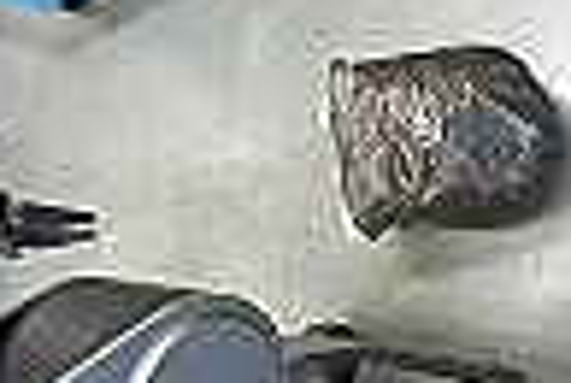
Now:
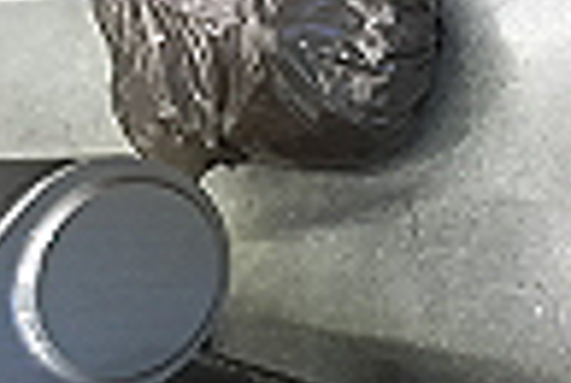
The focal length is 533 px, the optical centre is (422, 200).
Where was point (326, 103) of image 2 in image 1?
[493, 188]
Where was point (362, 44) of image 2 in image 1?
[519, 150]
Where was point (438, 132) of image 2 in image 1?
[556, 203]
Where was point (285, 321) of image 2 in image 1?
[436, 337]
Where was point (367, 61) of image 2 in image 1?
[522, 162]
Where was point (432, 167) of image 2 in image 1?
[551, 226]
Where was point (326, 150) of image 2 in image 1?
[486, 216]
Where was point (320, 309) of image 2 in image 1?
[465, 328]
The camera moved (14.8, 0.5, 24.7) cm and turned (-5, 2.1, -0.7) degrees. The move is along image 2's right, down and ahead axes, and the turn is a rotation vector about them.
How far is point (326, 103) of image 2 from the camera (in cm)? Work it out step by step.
Same point in image 1: (493, 188)
Lens distortion: small
Without the rotation = (493, 188) rotated by (5, -2.1, 0.7) degrees = (474, 142)
Parallax in x = 474 - 326 = 148 px
Pixels from centre = 474 - 422 = 52 px
Depth = (focal length * move right - pixels from centre * move ahead) / parallax = (533 * 14.8 - 52 * 24.7) / 148 = (7888.4 - 1284.4) / 148 = 6604 / 148 = 44.6 cm
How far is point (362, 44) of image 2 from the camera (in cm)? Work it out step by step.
Same point in image 1: (519, 150)
Lens distortion: small
Without the rotation = (519, 150) rotated by (5, -2.1, 0.7) degrees = (501, 104)
Parallax in x = 501 - 362 = 139 px
Pixels from centre = 501 - 422 = 79 px
Depth = (focal length * move right - pixels from centre * move ahead) / parallax = (533 * 14.8 - 79 * 24.7) / 139 = (7888.4 - 1951.3) / 139 = 5937.1 / 139 = 42.7 cm
